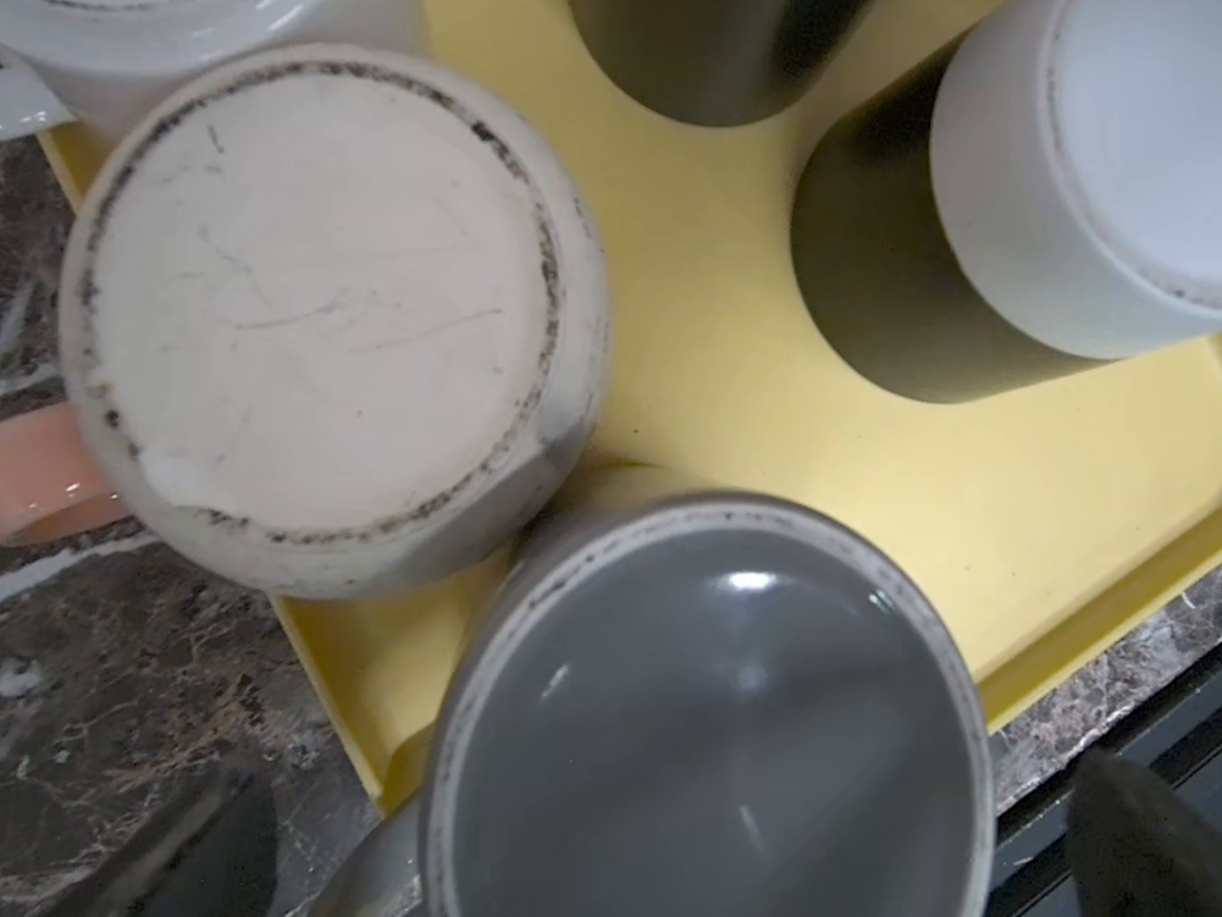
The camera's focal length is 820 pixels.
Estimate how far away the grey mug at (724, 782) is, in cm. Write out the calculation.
Real span ≈ 7.3 cm
Edge pixels: (430, 760), (989, 803)
Span in the image = √((989 - 430)² + (803 - 760)²) = 561 px
Depth = focal length × real span / span in the image = 820 × 7.3 / 561 = 10.7 cm
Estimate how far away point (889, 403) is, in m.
0.234
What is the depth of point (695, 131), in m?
0.232
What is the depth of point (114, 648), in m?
0.196
